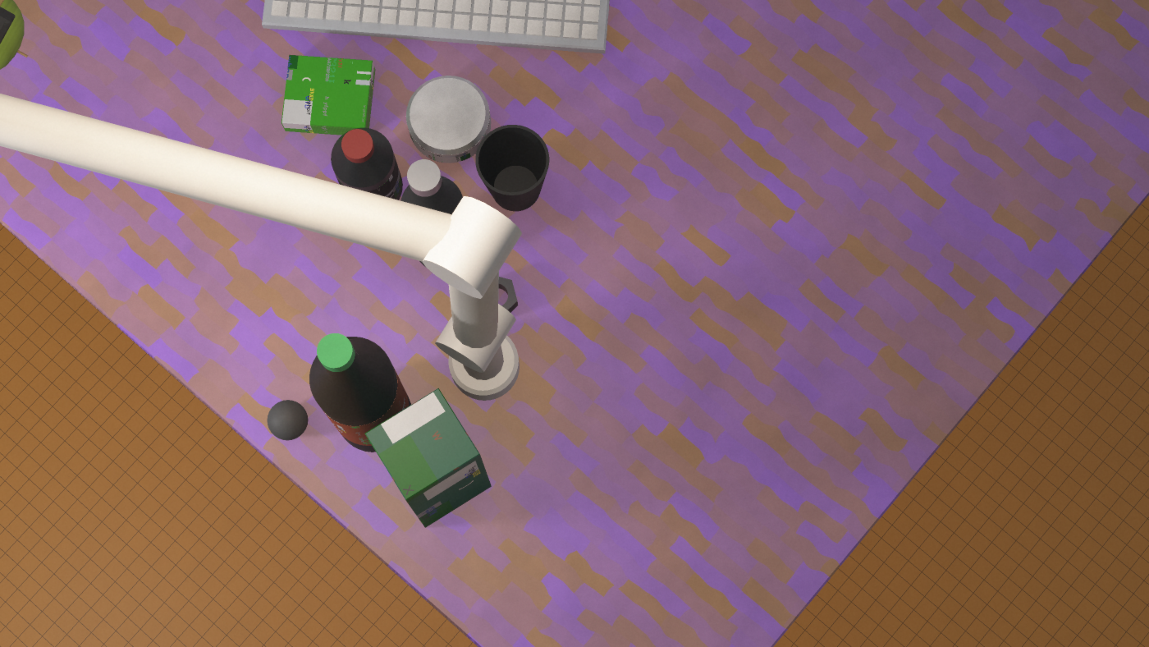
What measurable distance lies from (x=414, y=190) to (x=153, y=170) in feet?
1.03

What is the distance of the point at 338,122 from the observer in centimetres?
191.6

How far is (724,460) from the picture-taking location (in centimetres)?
186.3

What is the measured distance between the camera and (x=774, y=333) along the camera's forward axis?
1891 mm

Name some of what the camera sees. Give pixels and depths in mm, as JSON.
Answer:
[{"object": "bottle", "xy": [355, 387], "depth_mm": 1649}]

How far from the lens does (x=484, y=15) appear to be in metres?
1.96

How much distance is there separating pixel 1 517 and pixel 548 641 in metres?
1.01

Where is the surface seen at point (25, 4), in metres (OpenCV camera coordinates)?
(-0.576, -0.335, 1.977)

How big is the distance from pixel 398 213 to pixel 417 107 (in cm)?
53.0

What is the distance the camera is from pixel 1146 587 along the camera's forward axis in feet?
8.12

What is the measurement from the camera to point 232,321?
1.90m

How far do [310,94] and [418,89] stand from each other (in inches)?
4.35

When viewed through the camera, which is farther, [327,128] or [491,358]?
[327,128]

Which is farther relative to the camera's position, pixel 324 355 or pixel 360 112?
pixel 360 112

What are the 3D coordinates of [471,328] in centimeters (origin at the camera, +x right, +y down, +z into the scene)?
(-8.8, 0.5, 161.1)

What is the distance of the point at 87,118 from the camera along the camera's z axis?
1.46 metres

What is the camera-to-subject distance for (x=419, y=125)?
1907 millimetres

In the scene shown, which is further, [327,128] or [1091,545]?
[1091,545]
